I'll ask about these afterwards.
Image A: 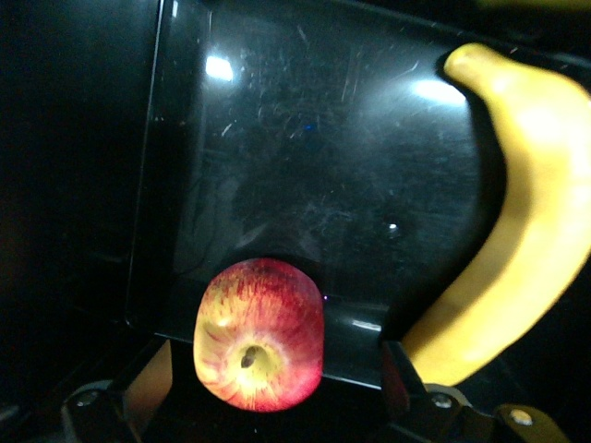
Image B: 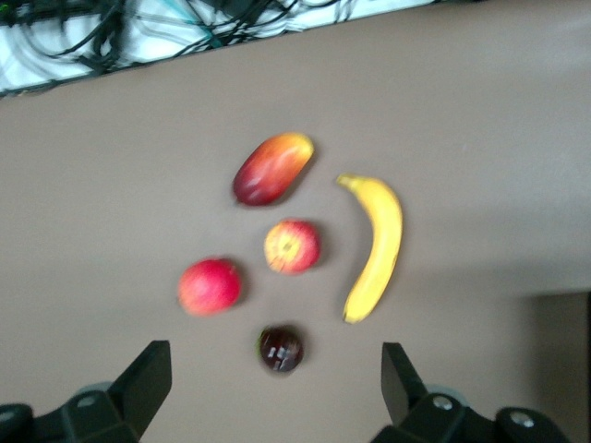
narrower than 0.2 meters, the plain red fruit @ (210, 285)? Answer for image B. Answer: Yes
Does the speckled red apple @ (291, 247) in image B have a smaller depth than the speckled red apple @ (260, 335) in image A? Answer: No
